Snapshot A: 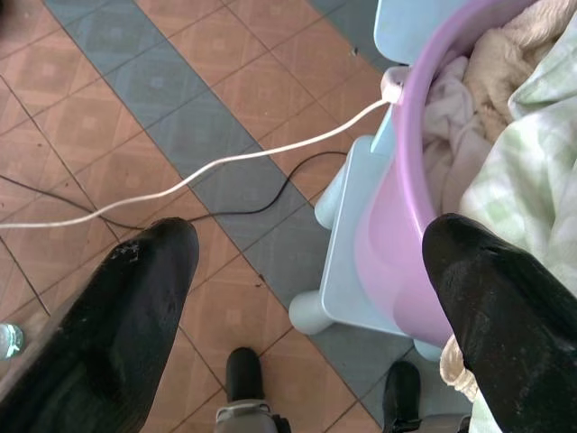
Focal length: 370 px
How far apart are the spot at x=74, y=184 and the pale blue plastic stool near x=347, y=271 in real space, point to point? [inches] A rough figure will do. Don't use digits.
Twenty-six inches
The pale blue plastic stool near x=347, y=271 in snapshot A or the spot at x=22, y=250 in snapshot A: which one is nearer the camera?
The pale blue plastic stool near x=347, y=271 in snapshot A
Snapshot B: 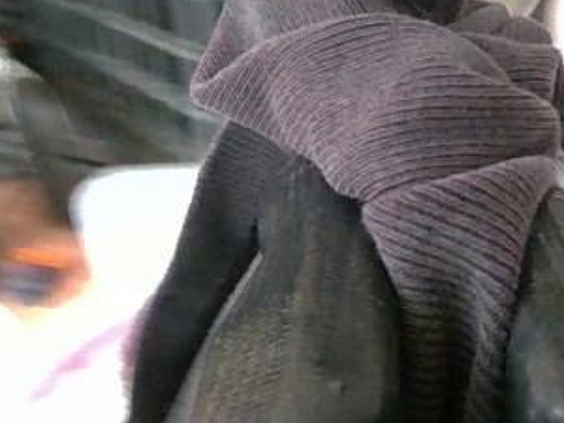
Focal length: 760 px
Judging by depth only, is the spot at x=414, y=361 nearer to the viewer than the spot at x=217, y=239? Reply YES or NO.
YES
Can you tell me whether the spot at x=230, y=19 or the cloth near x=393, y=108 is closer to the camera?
The cloth near x=393, y=108
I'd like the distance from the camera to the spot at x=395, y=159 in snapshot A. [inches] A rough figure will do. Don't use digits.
Nine inches
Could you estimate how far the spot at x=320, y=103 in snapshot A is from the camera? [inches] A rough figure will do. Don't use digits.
Thirty-four inches
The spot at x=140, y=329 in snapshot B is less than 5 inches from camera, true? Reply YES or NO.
YES
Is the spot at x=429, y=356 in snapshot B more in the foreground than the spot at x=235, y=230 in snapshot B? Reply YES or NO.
YES
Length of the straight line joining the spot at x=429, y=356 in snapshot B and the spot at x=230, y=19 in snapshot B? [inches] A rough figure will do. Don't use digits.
Two inches
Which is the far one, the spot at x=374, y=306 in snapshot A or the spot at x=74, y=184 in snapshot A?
The spot at x=74, y=184 in snapshot A
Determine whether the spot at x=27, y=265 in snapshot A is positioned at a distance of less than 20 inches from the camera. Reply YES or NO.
NO
